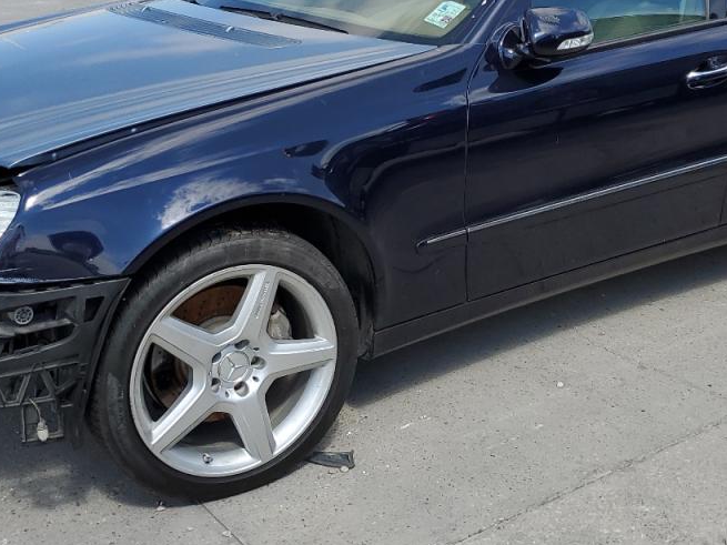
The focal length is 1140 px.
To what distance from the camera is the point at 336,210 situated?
3071mm

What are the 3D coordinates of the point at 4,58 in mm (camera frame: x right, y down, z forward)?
(-1127, -675, 3592)

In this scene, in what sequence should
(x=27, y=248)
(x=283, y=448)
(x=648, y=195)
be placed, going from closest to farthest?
1. (x=27, y=248)
2. (x=283, y=448)
3. (x=648, y=195)

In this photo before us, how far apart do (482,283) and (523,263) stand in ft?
0.56

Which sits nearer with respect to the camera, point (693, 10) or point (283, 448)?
point (283, 448)

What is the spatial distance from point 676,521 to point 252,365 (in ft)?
3.92

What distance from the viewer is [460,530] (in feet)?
9.89

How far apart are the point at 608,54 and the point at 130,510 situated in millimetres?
2008

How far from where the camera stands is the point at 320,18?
12.3 feet

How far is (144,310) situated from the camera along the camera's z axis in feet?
9.19

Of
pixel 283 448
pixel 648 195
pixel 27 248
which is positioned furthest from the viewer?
pixel 648 195

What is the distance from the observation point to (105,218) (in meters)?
2.73

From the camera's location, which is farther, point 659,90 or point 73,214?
point 659,90

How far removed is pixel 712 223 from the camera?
164 inches

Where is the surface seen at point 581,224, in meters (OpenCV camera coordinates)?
(0.71, -0.16, 3.70)

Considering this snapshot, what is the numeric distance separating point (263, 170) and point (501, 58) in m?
0.89

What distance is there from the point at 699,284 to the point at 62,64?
2.70 meters

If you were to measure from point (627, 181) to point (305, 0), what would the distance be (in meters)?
1.28

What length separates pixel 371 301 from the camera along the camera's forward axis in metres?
3.31

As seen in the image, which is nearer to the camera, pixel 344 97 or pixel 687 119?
pixel 344 97

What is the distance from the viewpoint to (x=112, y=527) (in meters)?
3.04

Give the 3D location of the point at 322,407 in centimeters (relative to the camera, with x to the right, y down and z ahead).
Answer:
(-11, 38, 323)

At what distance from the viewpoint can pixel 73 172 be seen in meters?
2.74
